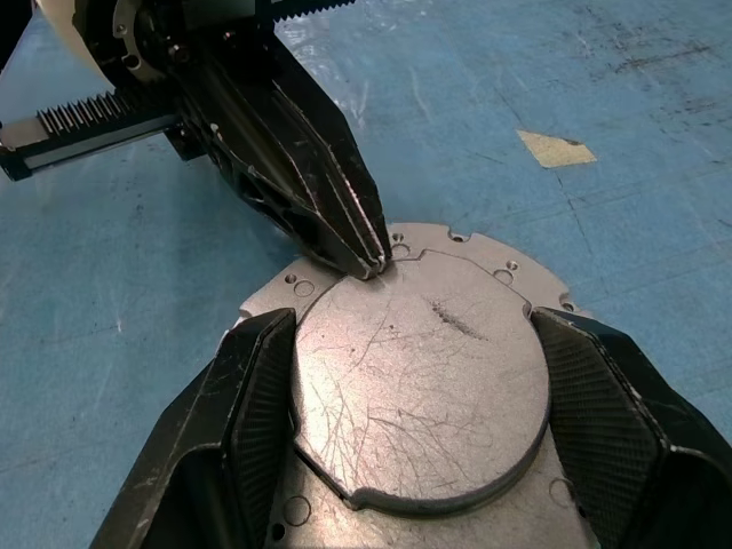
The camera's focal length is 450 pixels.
In camera coordinates, the spot at pixel column 305, row 208 has a depth of 10.6 cm.
The estimated depth of the spot at pixel column 603, row 177 from the camera is 18.3 cm.
From where the picture was taken, the small pale scrap located at column 556, row 149 is about 19.6 cm away.
The actual distance between the spot at pixel column 611, row 403 and the small pale scrap located at column 556, row 149 is close to 15.3 cm.
